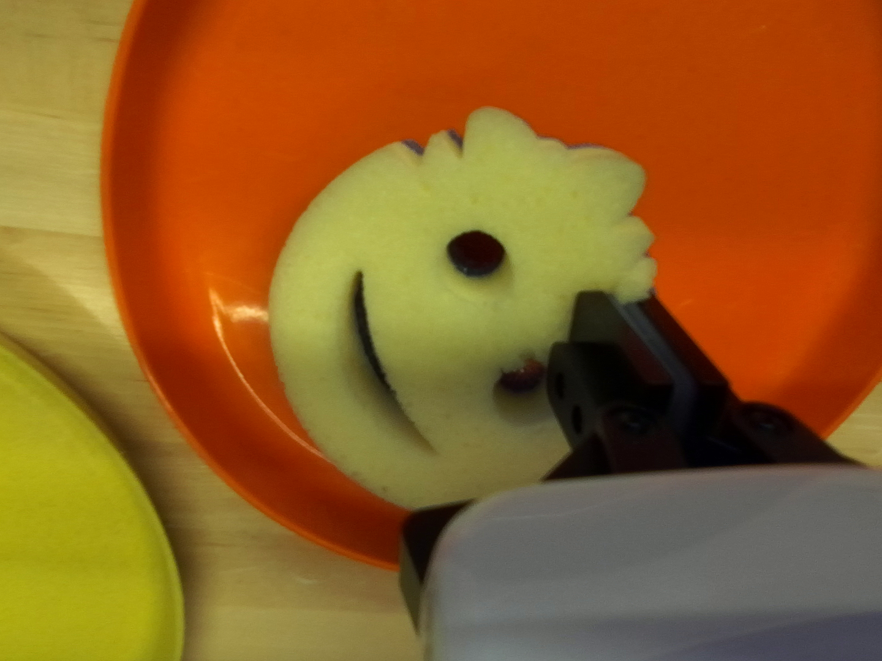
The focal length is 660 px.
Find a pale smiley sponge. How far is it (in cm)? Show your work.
Position in the image: (403, 329)
Edges: (357, 481), (535, 133)
Apparent size = √((535 − 357)² + (481 − 133)²) = 391 px
True size ≈ 10.1 cm
Depth = focal length × true size ÷ apparent size = 660 × 10.1 ÷ 391 = 17.0 cm
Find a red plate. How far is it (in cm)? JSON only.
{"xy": [767, 97], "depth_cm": 19.6}
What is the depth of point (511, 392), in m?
0.171
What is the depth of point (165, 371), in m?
0.184
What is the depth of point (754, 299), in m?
0.217
